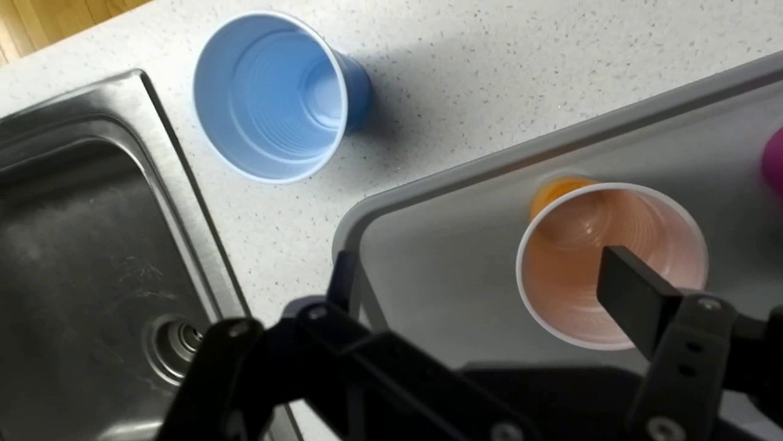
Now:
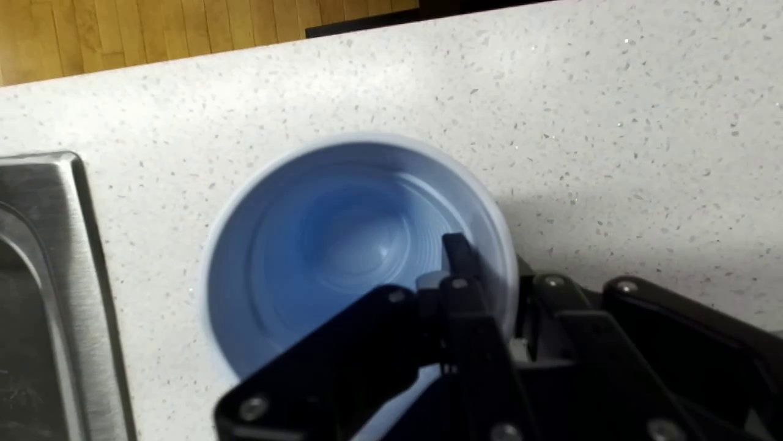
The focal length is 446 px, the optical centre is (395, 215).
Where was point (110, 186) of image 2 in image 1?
[169, 89]
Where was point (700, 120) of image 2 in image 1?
out of view
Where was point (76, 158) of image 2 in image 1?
[142, 72]
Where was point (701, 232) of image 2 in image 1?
[586, 35]
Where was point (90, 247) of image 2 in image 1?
[167, 134]
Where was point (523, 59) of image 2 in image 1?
out of view
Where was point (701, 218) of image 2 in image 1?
[586, 24]
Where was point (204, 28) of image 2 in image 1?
out of view
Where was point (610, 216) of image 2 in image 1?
[518, 37]
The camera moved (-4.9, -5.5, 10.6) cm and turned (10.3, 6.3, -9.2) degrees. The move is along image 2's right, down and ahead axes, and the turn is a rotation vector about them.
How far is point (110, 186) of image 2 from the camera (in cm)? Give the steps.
Same point in image 1: (169, 89)
Lens distortion: small
With the camera's turn undone = (169, 89) rotated by (-10.3, -6.3, 9.2) degrees = (133, 128)
Disparity in y = 128 - 186 = -58 px
Pixels from centre = 128 - 215 = -87 px
Depth = (focal length * move down - pixels from centre * move ahead) / disparity = (446 * (-5.5) - (-87) * 10.6) / (-58) = (-2453 - (-922.2)) / (-58) = -1530.8 / (-58) = 26.4 cm
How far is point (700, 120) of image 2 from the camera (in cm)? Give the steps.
Same point in image 1: out of view, so can't triangulate
Estimated depth ~ 22.8 cm
